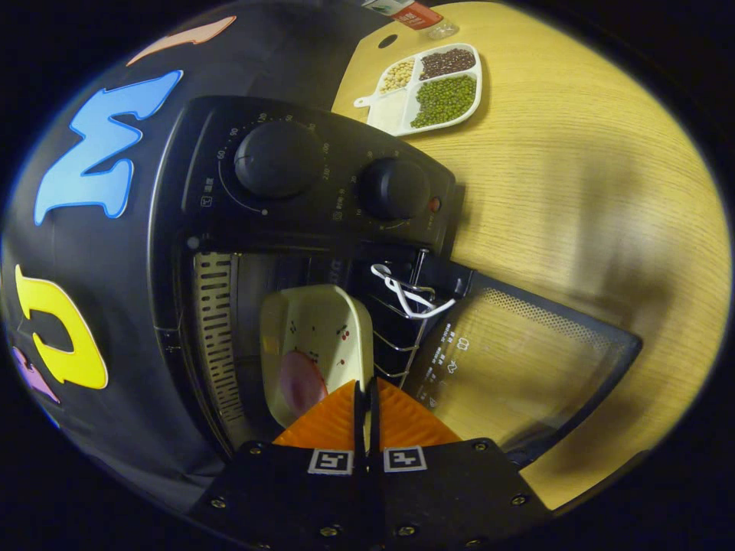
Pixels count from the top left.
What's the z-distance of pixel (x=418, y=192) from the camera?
Depth: 4.8in.
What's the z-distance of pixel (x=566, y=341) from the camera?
Depth: 4.3in.
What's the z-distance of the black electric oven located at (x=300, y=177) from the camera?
Depth: 3.5in.
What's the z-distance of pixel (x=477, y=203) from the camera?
Depth: 6.4in.
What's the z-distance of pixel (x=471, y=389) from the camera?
Depth: 6.3in.
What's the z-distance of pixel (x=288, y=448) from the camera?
Depth: 2.4in.
